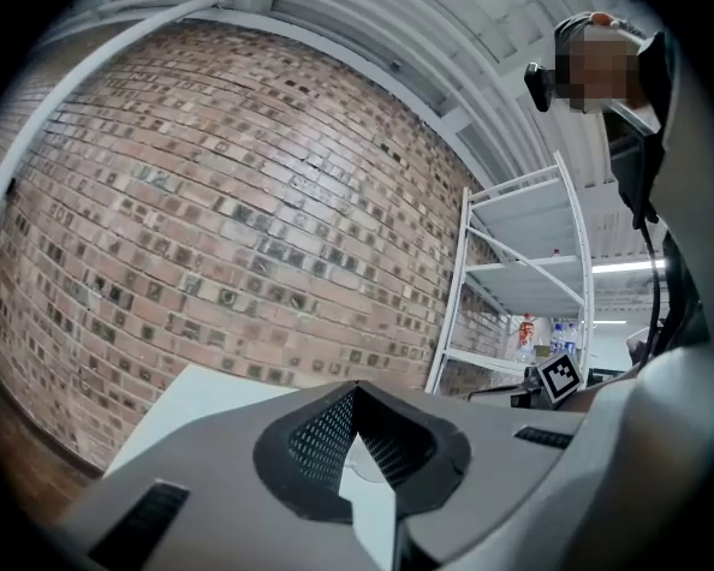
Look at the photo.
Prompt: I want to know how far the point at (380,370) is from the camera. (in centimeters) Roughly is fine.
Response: 66 centimeters.

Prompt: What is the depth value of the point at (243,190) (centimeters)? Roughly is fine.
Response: 50 centimeters.

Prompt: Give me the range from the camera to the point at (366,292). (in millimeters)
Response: 667 millimeters.

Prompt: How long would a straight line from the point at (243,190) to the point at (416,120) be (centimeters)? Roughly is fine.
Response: 124 centimeters.

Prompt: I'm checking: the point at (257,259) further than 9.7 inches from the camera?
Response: Yes.

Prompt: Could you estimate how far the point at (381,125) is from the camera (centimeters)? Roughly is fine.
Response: 80 centimeters.

